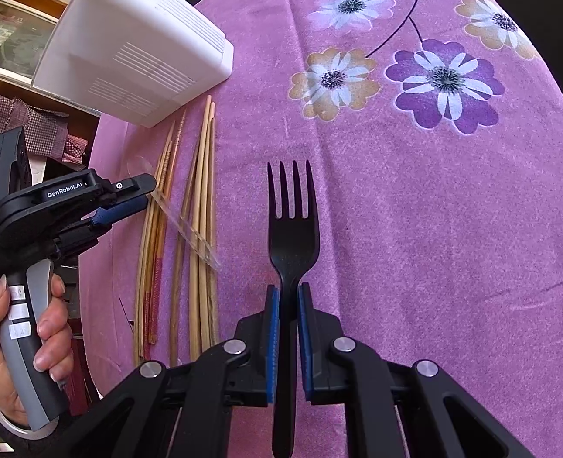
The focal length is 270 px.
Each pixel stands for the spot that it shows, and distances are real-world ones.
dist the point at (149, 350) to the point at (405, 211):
24 cm.
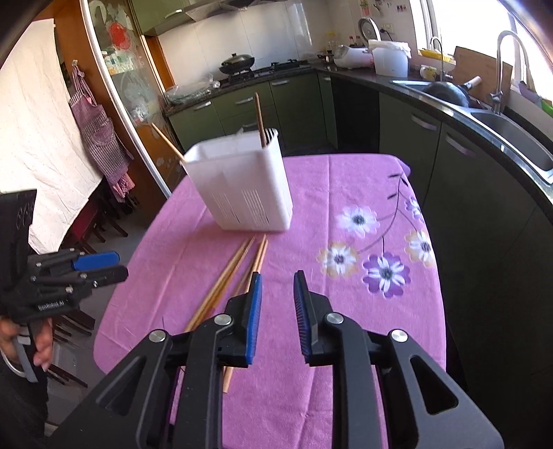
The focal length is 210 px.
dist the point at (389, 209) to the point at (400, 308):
18 cm.
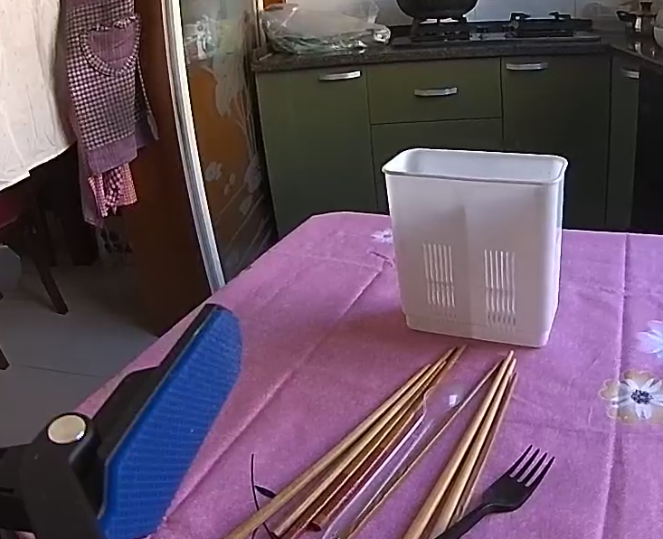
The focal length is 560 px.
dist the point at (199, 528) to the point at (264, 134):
178 cm.
